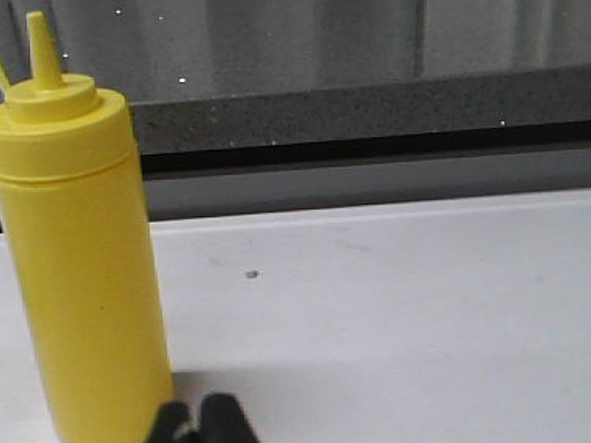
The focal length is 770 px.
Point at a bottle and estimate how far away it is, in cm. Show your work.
Location: (60, 141)
Endpoints: (2, 222), (142, 192)
Size in the image = sqrt((142 - 2)^2 + (222 - 192)^2) = 143 px
Real size: about 5.9 cm
Depth = focal length * real size / size in the image = 770 * 5.9 / 143 = 31.8 cm
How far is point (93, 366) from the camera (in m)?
0.346
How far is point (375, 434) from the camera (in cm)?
37.0
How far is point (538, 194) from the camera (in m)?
0.573
